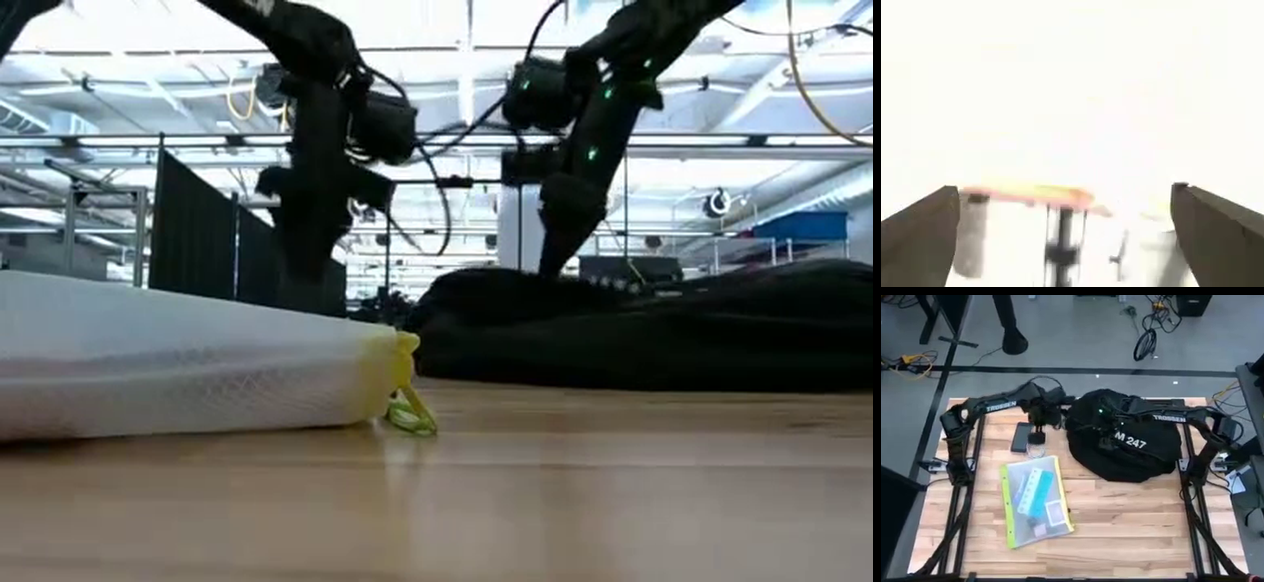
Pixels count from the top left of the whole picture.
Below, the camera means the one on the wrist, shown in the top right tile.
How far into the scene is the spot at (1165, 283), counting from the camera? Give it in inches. Roughly 9.6 in.
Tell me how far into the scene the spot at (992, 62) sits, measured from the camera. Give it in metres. 0.183 m, roughly.
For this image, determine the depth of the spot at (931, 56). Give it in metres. Depth: 0.180 m.
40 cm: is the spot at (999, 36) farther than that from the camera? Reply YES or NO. NO
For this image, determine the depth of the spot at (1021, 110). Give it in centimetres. The depth is 19.4 cm.
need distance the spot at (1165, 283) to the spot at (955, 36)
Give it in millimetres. Just about 203 mm.
